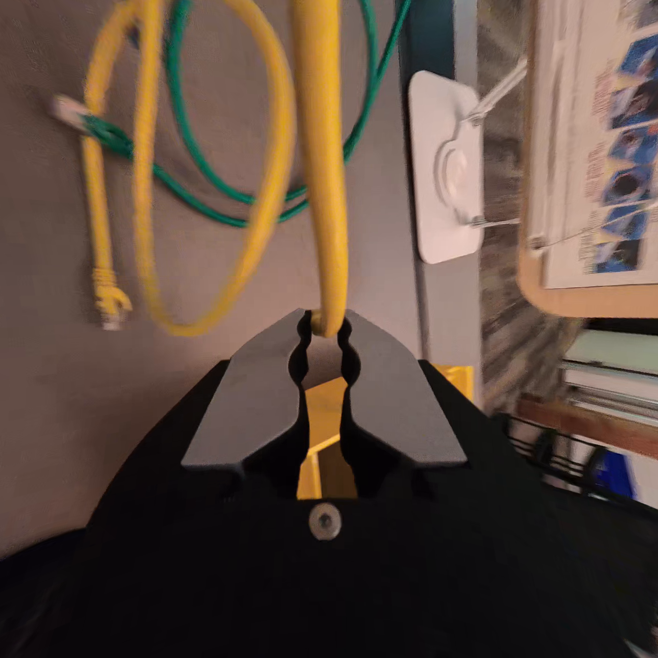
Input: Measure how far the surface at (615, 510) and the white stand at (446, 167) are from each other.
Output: 78.2 centimeters
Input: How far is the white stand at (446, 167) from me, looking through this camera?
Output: 36.9 centimeters
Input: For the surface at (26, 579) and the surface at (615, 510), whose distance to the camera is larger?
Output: the surface at (615, 510)
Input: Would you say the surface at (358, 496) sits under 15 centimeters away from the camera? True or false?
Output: false
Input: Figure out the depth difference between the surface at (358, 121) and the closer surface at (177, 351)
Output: 6.7 centimeters
